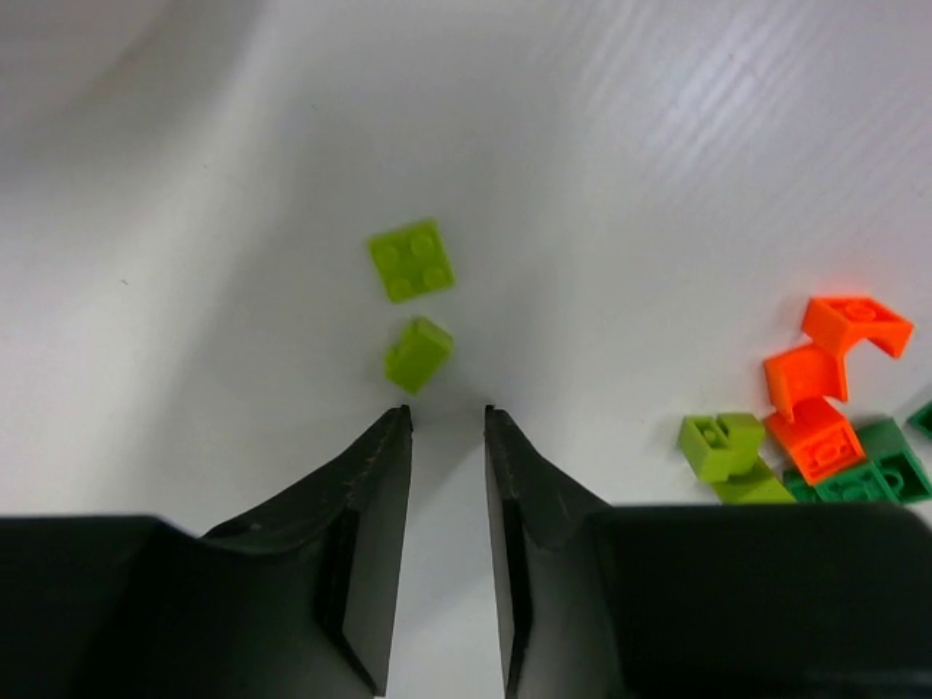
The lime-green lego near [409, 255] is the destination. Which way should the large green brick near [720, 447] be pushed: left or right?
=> left
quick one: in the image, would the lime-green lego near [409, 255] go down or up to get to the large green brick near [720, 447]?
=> down
